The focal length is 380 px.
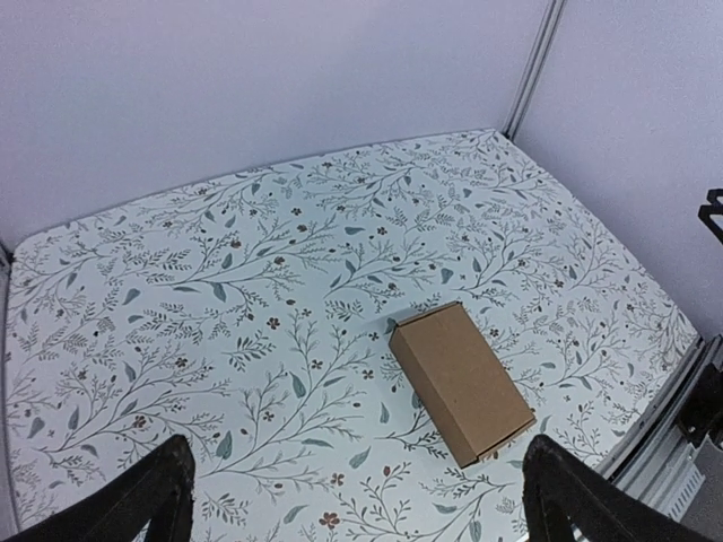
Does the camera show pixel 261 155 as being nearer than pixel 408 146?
Yes

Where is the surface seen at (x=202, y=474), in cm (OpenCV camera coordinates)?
(-16.5, 22.2, 34.5)

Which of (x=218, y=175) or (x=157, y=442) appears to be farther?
(x=218, y=175)

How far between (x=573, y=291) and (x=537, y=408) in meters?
0.24

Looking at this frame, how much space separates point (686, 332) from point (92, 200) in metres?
1.13

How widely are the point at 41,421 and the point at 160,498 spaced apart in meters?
0.45

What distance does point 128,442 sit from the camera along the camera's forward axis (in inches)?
13.78

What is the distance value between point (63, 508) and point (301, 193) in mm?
586

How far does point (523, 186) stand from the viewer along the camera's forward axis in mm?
762

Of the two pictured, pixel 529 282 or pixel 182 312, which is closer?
pixel 182 312

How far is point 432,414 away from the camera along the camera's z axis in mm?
416

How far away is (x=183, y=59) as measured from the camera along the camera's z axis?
0.47m

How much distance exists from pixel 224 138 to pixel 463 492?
0.63 m

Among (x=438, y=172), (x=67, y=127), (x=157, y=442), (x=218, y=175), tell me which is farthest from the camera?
(x=438, y=172)

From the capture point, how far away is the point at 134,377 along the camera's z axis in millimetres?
402

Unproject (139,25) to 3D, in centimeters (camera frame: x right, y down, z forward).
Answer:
(-30.1, -33.1, 40.1)

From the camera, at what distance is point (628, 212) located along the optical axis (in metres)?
0.71

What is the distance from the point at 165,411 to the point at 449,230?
1.657 ft

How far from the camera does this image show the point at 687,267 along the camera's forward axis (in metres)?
0.61

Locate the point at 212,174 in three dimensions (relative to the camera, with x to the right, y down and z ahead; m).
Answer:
(-0.262, -0.165, 0.651)

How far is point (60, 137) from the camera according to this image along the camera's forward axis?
1.458 feet

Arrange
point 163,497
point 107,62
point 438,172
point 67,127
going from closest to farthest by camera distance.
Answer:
point 163,497 → point 107,62 → point 67,127 → point 438,172

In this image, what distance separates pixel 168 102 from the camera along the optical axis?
0.51m
